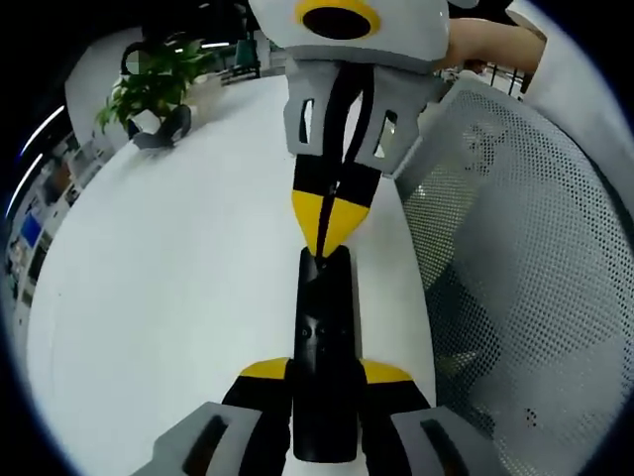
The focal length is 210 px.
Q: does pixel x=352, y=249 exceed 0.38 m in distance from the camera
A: No.
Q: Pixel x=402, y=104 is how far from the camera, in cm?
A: 7.7 cm.
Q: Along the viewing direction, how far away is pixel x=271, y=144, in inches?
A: 11.3 in.
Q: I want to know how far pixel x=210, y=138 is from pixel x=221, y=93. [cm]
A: 18.1 cm.
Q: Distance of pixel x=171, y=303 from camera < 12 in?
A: Yes.
